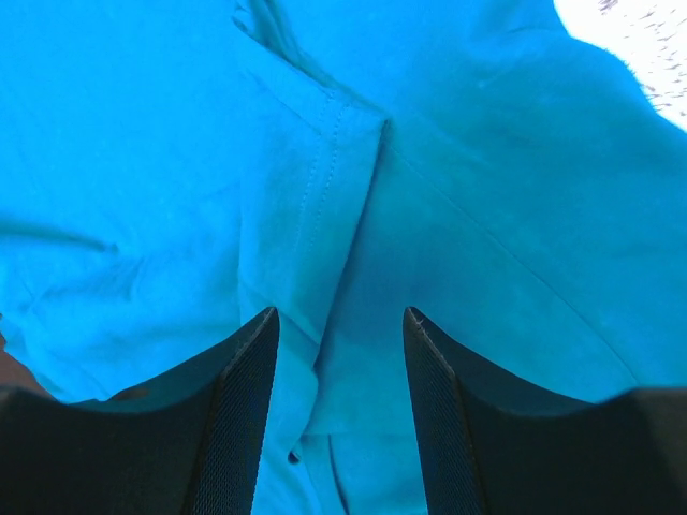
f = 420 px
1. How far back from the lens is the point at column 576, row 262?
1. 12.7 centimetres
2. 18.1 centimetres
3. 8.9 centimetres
1.
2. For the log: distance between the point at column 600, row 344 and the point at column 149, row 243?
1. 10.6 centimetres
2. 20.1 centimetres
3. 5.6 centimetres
2.
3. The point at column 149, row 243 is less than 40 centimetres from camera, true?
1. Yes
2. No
1.
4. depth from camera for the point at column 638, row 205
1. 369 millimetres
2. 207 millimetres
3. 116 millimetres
3.
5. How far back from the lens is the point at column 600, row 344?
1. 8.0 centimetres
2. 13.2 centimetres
2.
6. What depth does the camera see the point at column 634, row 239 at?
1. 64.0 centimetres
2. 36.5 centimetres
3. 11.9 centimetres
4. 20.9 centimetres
3.
